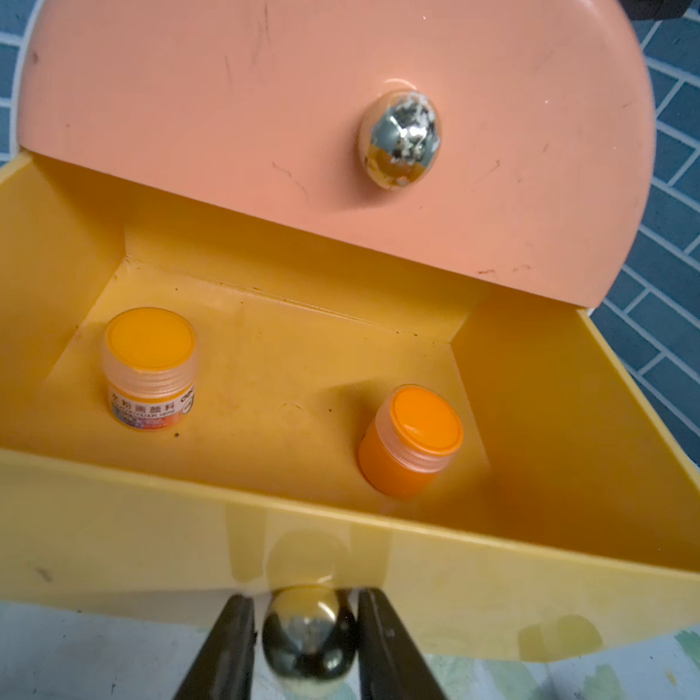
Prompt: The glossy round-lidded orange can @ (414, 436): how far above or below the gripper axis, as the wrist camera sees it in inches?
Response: The vertical component of the glossy round-lidded orange can @ (414, 436)'s offset from the gripper axis, in the wrist image, is 0.2 inches up.

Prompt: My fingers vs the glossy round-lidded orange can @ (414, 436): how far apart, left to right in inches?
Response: Centering the tool tip on the glossy round-lidded orange can @ (414, 436) calls for a sideways translation of 1.5 inches right.

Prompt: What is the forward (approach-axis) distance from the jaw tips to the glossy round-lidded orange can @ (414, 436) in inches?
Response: Moving straight along its axis, the tool tip reaches the level of the glossy round-lidded orange can @ (414, 436) after 2.2 inches.

